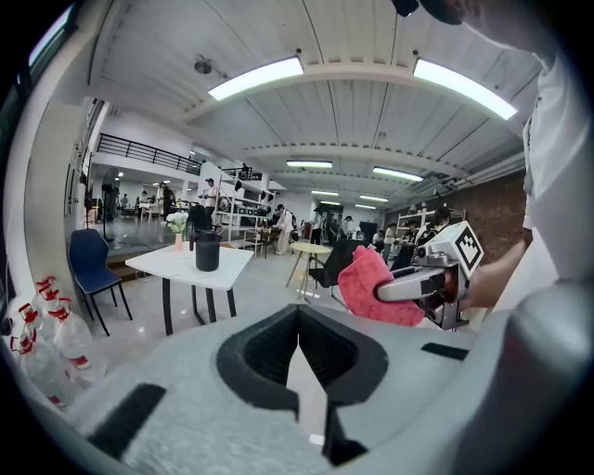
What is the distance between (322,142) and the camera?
9.229 ft

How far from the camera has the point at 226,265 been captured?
0.83 metres

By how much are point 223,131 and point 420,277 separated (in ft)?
12.87

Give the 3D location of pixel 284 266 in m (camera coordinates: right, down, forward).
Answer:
(-0.282, 0.701, 3.179)

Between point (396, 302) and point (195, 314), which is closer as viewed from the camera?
point (396, 302)

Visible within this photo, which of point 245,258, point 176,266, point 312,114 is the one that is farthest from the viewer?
point 312,114

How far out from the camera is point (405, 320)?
0.506 feet

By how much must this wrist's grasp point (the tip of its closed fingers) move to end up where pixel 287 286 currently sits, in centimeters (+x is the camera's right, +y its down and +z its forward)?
(-16.6, 78.5, 216.2)

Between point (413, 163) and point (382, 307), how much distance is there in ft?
12.58

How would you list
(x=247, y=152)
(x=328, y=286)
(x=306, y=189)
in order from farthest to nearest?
(x=306, y=189) > (x=247, y=152) > (x=328, y=286)

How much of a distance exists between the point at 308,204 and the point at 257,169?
2.24 metres

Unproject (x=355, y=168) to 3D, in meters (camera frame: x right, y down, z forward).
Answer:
(1.792, -2.098, 3.873)

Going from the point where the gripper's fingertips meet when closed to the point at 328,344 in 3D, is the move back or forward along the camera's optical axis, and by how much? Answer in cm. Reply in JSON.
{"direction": "back", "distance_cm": 3.9}

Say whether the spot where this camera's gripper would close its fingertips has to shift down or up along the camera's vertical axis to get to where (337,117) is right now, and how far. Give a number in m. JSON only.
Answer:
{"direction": "up", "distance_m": 2.068}

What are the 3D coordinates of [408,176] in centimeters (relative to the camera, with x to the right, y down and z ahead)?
(264.6, -141.4, 263.5)

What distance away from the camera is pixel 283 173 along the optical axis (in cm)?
504.4

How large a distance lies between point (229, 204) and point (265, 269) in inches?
72.72

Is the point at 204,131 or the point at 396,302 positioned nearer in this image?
the point at 396,302

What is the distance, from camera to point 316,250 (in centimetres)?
194.5

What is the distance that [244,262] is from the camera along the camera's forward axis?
37.63 inches

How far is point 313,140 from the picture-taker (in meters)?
2.81

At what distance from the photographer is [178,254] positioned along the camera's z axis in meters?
0.81

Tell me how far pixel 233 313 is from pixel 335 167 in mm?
4527

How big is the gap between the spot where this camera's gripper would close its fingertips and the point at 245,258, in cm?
102.3

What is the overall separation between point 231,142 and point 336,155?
107.28 inches

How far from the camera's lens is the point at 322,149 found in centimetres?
301.7

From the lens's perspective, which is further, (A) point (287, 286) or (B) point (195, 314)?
(A) point (287, 286)
